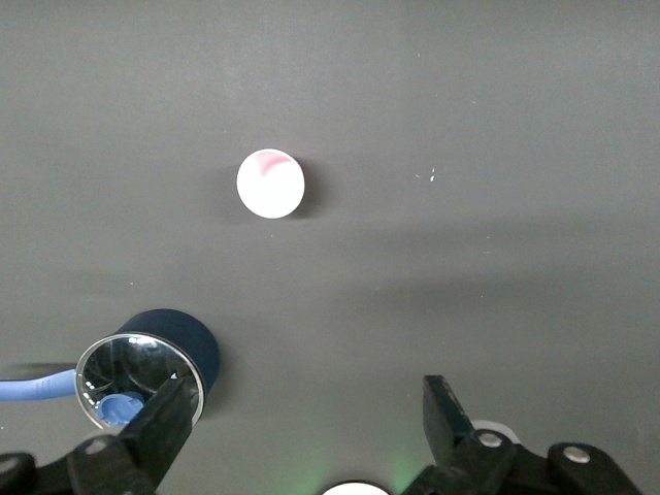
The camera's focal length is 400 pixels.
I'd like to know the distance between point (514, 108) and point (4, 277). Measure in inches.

29.1 in.

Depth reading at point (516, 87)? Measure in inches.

19.0 in.

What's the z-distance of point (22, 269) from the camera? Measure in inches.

22.6 in.

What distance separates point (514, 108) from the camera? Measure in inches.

19.3 in.

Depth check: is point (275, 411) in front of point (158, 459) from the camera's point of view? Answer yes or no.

No.

